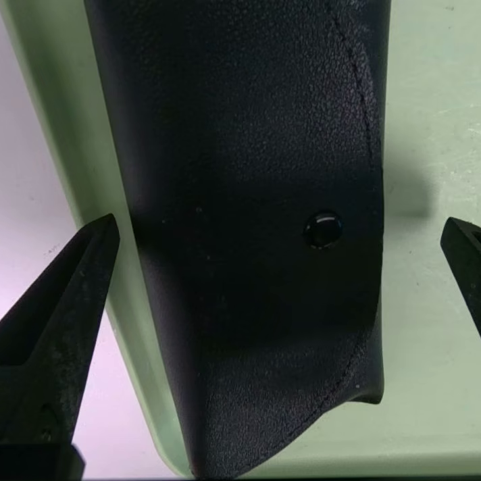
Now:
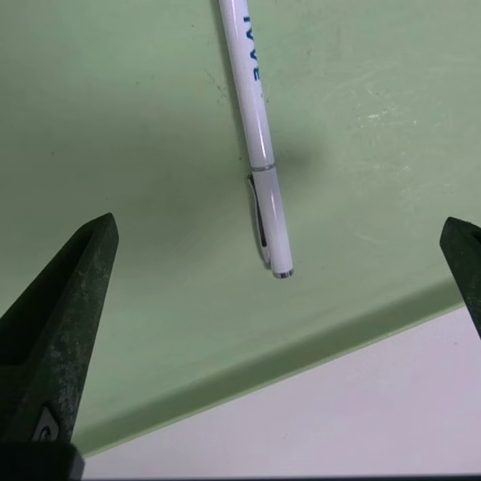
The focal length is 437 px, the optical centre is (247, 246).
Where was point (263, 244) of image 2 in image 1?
out of view
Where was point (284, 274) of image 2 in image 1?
out of view
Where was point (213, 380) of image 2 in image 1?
[417, 461]
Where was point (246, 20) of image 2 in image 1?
out of view
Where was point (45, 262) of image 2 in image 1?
hidden
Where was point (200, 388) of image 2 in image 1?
[400, 464]
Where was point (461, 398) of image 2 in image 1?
out of view
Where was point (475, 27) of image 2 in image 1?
out of view
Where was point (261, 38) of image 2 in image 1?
out of view
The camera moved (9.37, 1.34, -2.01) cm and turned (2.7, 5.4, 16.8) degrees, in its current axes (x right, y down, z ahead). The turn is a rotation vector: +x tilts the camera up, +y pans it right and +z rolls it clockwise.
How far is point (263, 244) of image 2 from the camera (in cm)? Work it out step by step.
Match in image 1: out of view, so can't triangulate
Estimated depth ≈ 18.0 cm
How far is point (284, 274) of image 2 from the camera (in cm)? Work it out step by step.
Match in image 1: out of view, so can't triangulate
Estimated depth ≈ 18.2 cm
